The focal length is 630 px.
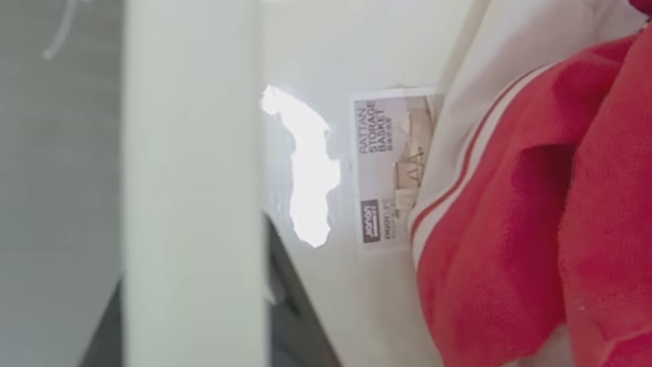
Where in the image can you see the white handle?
(190,135)

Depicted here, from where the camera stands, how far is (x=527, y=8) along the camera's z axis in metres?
0.21

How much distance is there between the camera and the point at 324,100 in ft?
0.68

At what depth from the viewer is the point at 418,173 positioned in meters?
0.21

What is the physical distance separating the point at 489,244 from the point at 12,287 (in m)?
0.14

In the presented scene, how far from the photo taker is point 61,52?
185 millimetres

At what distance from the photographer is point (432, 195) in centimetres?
20.6

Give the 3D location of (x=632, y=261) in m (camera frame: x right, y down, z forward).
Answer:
(0.068, 0.018, 0.158)

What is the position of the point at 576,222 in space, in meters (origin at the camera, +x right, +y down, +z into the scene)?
(0.059, 0.009, 0.165)

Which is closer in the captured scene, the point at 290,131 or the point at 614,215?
the point at 614,215

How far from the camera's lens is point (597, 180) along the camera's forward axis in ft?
0.54

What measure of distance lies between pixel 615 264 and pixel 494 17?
8.9 cm

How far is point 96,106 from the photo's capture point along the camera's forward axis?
19.1 centimetres

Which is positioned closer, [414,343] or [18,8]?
[18,8]

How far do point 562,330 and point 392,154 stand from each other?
2.79 inches

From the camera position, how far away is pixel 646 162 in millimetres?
159

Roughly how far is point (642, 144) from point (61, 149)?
157mm
